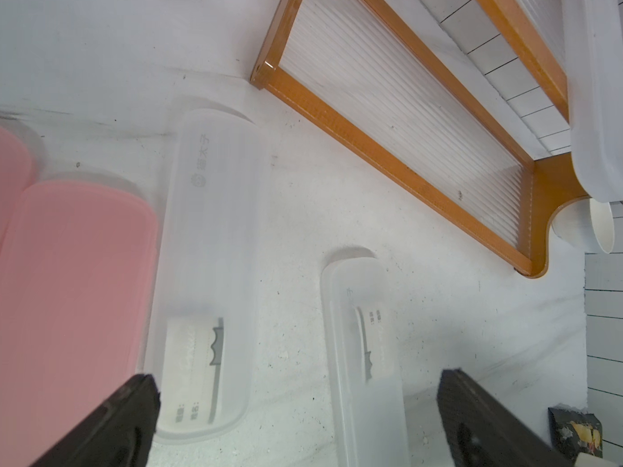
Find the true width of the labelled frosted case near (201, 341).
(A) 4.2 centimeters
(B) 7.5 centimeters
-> (B) 7.5 centimeters
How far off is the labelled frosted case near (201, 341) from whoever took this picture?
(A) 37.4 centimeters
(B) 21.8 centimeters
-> (B) 21.8 centimeters
